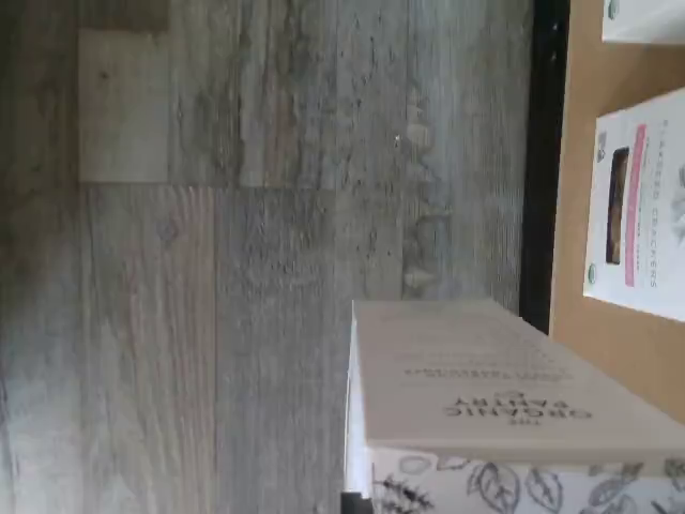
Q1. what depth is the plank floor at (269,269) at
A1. 49.0 cm

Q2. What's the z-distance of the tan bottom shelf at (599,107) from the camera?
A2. 43.5 cm

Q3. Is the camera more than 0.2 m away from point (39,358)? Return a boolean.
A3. true

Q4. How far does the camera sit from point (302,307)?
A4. 49.5 cm

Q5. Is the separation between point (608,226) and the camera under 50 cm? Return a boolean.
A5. true

